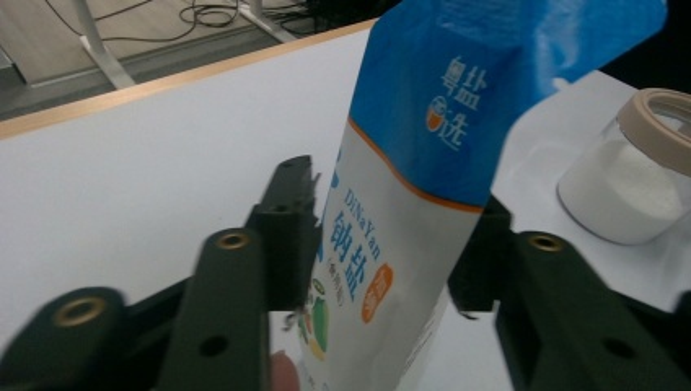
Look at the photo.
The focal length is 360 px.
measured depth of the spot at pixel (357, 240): 0.103 metres.
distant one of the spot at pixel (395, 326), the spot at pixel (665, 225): The spot at pixel (665, 225).
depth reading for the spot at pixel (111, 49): 1.495 metres.
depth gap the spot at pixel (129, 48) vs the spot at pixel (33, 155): 1.278 metres.
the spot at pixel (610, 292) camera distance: 0.062 metres.
